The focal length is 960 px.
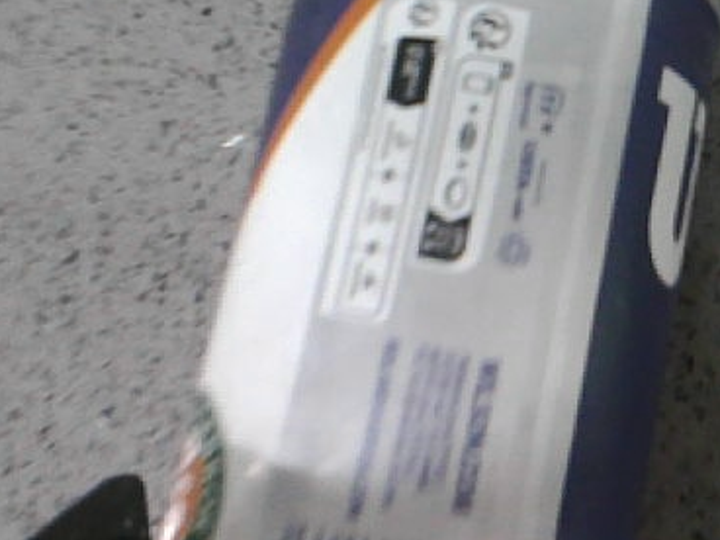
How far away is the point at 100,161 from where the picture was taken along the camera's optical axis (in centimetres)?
23.1

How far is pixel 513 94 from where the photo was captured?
13.5 centimetres

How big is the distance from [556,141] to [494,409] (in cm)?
3.9

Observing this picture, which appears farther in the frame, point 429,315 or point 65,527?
point 429,315

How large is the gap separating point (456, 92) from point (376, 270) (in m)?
0.028

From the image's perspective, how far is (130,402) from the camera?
0.218m

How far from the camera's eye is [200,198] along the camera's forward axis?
22.3 centimetres

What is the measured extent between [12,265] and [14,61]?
50mm

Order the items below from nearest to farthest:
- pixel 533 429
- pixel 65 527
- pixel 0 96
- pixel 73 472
1. pixel 65 527
2. pixel 533 429
3. pixel 73 472
4. pixel 0 96

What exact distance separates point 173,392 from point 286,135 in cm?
8.7

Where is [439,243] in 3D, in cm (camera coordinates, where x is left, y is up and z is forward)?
(-1.1, 0.4, 13.3)

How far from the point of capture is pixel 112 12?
0.779ft

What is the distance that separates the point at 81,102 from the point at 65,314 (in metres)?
0.050

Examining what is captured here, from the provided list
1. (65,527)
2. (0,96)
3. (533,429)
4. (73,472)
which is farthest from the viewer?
(0,96)

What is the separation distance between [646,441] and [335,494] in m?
0.050

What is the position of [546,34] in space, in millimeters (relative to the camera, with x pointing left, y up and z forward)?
(-27, 34, 136)

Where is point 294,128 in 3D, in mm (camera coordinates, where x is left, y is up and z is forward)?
(10, 21, 147)

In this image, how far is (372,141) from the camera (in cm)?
13.8

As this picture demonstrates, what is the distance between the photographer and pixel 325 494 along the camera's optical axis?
13.0 cm

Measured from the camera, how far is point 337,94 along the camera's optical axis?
5.61 inches

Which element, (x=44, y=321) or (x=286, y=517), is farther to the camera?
(x=44, y=321)

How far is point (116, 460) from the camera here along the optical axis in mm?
216
